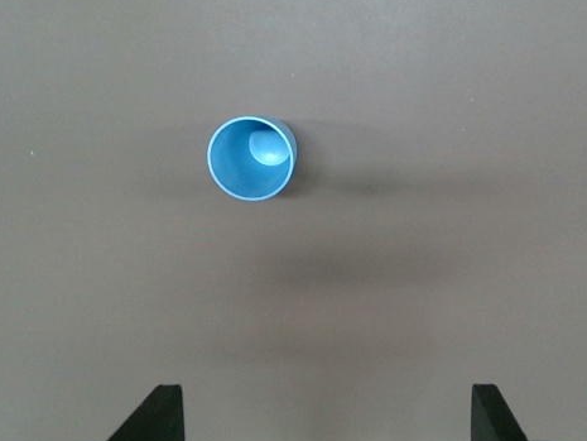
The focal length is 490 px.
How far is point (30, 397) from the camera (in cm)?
65.3
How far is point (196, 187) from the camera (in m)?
0.563
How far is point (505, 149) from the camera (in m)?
0.549
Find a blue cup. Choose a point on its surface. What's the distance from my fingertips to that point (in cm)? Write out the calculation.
Where the fingertips would meet: at (329, 395), depth ≈ 16.4 cm
Blue cup: at (253, 148), depth ≈ 54.1 cm
Ahead = object depth - fingertip depth = 54.1 - 16.4 = 37.7 cm
Right of the fingertips ≈ -10.8 cm
Down from the fingertips ≈ -13.0 cm
Total distance = √(ahead² + right² + down²) = √(37.7² + (-10.8)² + (-13.0)²) = 41.3 cm
